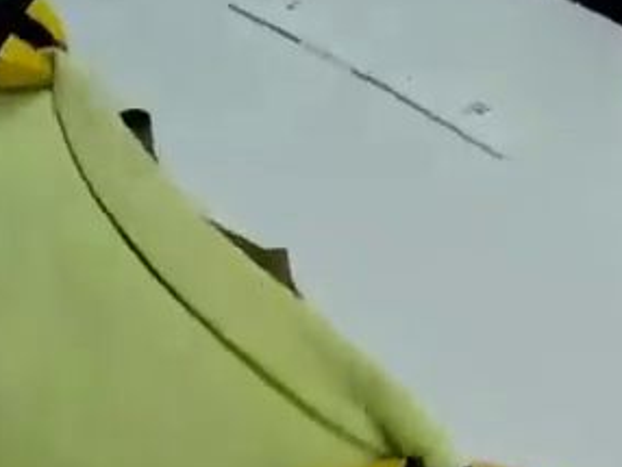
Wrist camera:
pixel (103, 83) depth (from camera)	0.265 m
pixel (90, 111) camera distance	0.209 m
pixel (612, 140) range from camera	0.259 m
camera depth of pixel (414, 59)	0.310 m
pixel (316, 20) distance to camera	0.352 m
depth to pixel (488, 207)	0.201 m
